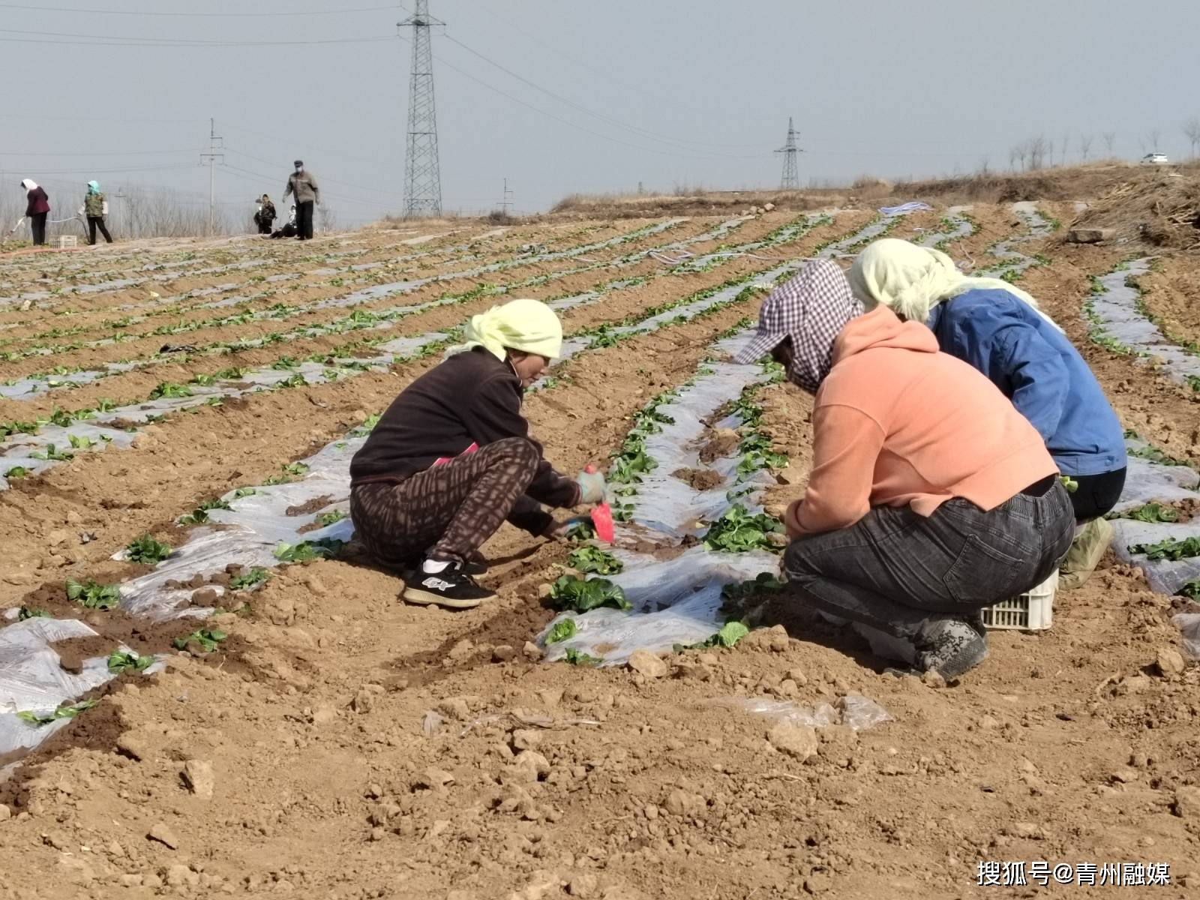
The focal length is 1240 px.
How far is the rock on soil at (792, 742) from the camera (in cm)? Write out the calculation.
Edges: (769, 730), (818, 753)
Real size ≈ 16.2 cm
Size in pixels = √((818 − 769)² + (753 − 730)²) = 54 px
Depth = focal length × real size ÷ size in pixels = 1240 × 16.2 ÷ 54 = 372.0 cm
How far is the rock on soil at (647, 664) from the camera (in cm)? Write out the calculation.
Edges: (632, 654), (665, 675)
Real size ≈ 13.9 cm
Size in pixels = √((665 − 632)² + (675 − 654)²) = 39 px
Depth = focal length × real size ÷ size in pixels = 1240 × 13.9 ÷ 39 = 441.9 cm
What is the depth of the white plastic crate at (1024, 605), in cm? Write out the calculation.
Edges: (981, 623), (1058, 581)
Real size ≈ 32.7 cm
Size in pixels = √((1058 − 981)² + (623 − 581)²) = 88 px
Depth = focal length × real size ÷ size in pixels = 1240 × 32.7 ÷ 88 = 460.8 cm
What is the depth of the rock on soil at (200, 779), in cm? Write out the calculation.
Edges: (198, 759), (198, 797)
Real size ≈ 11.6 cm
Size in pixels = 797 − 759 = 38 px
Depth = focal length × real size ÷ size in pixels = 1240 × 11.6 ÷ 38 = 378.5 cm
